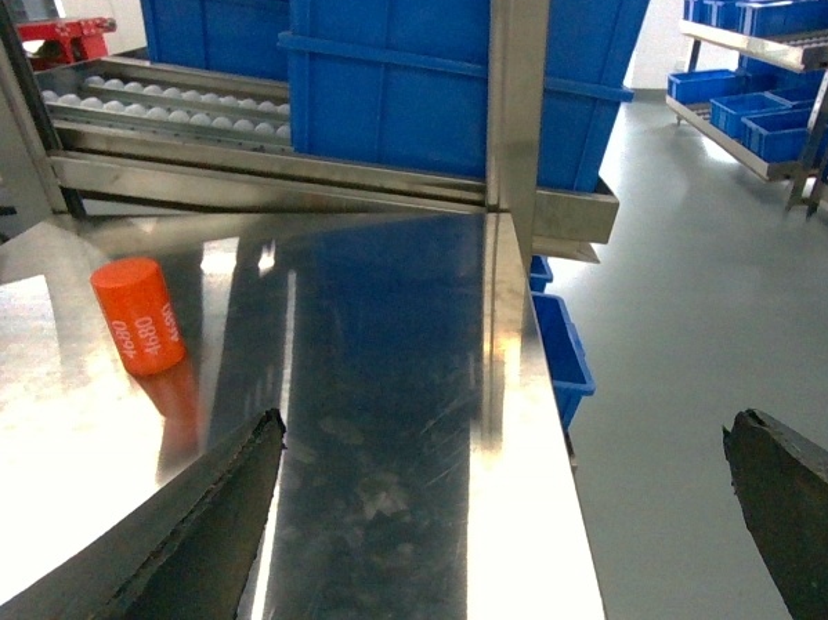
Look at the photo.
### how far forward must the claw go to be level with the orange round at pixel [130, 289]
270 mm

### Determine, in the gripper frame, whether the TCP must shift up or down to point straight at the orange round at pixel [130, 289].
down

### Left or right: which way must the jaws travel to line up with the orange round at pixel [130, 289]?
left

